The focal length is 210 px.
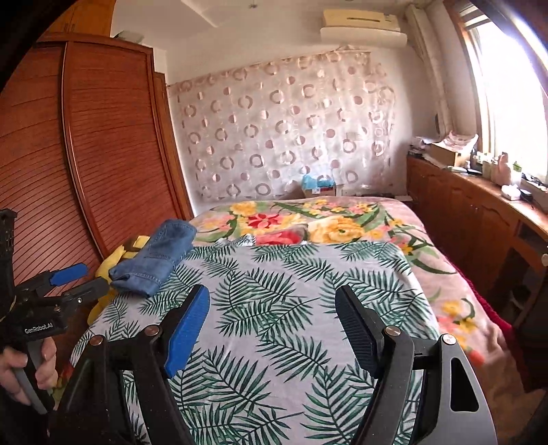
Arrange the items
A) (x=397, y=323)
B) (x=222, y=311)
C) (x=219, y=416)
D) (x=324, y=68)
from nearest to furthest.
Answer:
(x=219, y=416)
(x=397, y=323)
(x=222, y=311)
(x=324, y=68)

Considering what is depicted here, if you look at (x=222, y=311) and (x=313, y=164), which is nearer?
(x=222, y=311)

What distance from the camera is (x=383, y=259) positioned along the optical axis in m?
0.439

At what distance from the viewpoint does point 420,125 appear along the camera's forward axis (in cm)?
159.6

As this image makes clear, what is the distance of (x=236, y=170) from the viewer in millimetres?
2170

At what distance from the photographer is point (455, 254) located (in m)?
1.184

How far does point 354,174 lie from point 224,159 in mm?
1335

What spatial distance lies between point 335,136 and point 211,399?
2.166 m

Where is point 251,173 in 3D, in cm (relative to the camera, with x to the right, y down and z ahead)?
(-18.1, -70.1, 216.5)

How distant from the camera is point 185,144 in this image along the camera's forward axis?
2.056 meters

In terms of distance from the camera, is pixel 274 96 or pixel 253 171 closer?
pixel 274 96

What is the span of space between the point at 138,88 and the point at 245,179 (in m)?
1.450

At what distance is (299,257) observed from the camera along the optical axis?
0.494 metres

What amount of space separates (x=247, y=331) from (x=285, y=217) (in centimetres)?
102.1

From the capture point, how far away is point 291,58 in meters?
1.527

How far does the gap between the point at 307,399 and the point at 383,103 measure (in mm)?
2312

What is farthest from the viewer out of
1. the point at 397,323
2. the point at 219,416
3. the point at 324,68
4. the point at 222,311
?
the point at 324,68

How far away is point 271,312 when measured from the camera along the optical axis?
36.7cm

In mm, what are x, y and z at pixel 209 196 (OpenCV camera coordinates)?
(-676, -499, 2353)

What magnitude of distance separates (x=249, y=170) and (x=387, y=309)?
2059 mm

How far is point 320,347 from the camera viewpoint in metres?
0.290

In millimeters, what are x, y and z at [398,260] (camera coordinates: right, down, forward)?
(289, 43, 424)
